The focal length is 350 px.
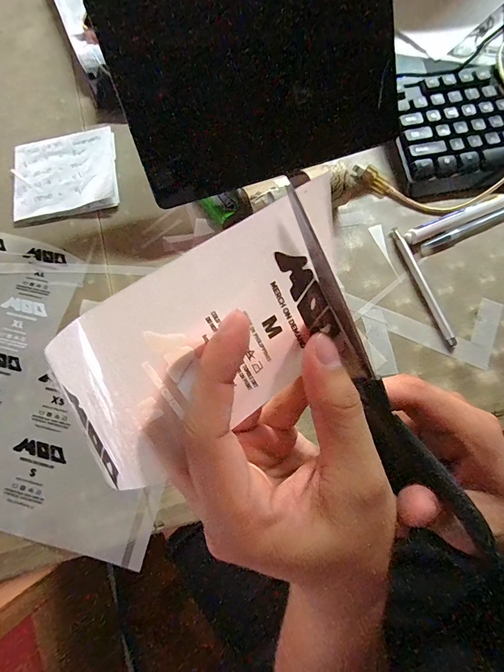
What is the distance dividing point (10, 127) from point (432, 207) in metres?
0.470

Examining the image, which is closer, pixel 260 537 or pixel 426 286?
pixel 260 537

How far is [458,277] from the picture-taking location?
34.6 cm

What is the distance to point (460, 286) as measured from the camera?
1.122ft

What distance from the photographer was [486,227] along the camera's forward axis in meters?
0.364

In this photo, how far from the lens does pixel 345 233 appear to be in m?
0.362

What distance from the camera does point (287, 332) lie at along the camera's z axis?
0.134m

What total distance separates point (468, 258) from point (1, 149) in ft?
1.678

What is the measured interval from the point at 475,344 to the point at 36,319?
0.412 metres

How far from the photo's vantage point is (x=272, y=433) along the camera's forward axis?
155mm

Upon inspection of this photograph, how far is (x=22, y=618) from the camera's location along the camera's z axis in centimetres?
57.5

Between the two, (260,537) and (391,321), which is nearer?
(260,537)

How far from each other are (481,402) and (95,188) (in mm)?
423

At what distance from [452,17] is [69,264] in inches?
21.73

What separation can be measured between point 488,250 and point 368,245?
12.5cm

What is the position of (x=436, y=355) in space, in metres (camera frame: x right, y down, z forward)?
(0.171, 0.018, 0.320)

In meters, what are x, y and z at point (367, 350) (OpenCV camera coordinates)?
(0.108, 0.013, 0.325)

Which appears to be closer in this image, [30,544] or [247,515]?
[247,515]

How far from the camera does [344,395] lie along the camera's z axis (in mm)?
126

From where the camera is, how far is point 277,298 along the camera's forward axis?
5.08 inches

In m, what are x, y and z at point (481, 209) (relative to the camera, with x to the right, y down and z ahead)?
(0.235, -0.130, 0.356)

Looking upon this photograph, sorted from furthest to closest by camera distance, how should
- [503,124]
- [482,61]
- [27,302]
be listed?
[482,61]
[503,124]
[27,302]

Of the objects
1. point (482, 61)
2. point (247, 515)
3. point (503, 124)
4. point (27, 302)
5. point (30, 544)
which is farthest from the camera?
point (482, 61)
